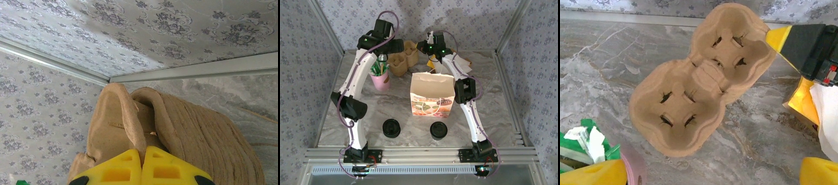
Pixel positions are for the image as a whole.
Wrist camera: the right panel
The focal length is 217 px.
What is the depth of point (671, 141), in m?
0.268
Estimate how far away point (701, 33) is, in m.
0.292
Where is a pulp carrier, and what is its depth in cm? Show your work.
Pixel: (695, 94)
Edge pixels: (646, 139), (762, 21)
Apparent size = sqrt((762 - 646)^2 + (139 - 21)^2) = 165 px
Real size: about 21.5 cm
Distance from the camera = focal length * real size / apparent size = 217 * 21.5 / 165 = 28.3 cm
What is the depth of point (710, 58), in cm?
31.4
